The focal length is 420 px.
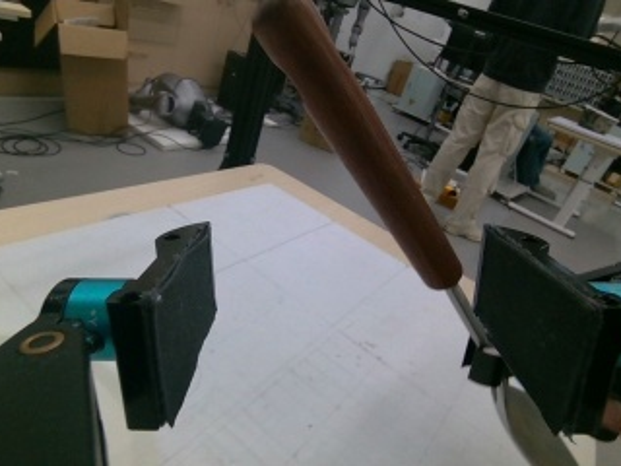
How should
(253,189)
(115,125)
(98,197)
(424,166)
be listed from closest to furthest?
(98,197), (253,189), (115,125), (424,166)

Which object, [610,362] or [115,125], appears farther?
[115,125]

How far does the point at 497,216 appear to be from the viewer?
10.000 ft

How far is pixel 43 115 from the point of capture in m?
2.146

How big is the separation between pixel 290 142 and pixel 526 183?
224.2 centimetres

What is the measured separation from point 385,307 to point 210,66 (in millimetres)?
3091

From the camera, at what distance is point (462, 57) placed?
357.9cm

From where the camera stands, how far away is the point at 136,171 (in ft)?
6.305

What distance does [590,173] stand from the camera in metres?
3.186

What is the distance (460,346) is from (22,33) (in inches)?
102.40

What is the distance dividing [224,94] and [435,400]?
311.9 centimetres

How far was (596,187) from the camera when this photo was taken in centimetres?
489.0

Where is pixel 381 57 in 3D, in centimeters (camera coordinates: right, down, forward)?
(79.2, -197.1, 472.6)

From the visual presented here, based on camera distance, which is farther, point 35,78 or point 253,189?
point 35,78

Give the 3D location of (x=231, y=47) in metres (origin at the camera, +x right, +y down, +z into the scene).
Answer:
(-0.606, -1.426, 3.224)

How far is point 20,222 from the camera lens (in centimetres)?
43.1

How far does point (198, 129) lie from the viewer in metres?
2.406

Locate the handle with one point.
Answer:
(359, 136)
